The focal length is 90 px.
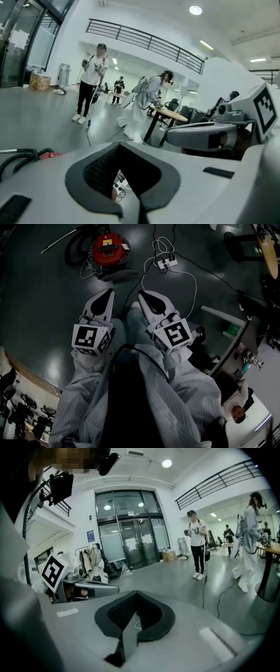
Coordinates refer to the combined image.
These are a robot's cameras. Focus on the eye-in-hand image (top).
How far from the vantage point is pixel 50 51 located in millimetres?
1885

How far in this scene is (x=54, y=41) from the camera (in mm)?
1804

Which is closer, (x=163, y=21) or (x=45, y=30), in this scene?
(x=45, y=30)

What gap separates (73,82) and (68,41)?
2164 millimetres

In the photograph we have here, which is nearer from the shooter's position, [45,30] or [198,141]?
[198,141]

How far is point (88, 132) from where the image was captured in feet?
4.77

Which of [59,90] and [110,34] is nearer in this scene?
[59,90]

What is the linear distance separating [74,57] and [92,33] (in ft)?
4.88

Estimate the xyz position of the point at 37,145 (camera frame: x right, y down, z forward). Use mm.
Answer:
(-1117, 452, 680)

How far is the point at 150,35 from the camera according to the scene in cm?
352.0

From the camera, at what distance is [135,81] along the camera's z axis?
7.87 metres

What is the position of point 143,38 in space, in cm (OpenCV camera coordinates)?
(32.0, -330.3, 357.0)

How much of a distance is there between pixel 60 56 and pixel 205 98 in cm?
624.2

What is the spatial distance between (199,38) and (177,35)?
143.9cm

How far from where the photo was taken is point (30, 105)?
1104mm

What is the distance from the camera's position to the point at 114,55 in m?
4.13

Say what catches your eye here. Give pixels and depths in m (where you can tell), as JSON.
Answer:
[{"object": "hose", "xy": [25, 154]}, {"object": "table", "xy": [171, 115], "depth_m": 1.688}]

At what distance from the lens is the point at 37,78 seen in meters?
1.56
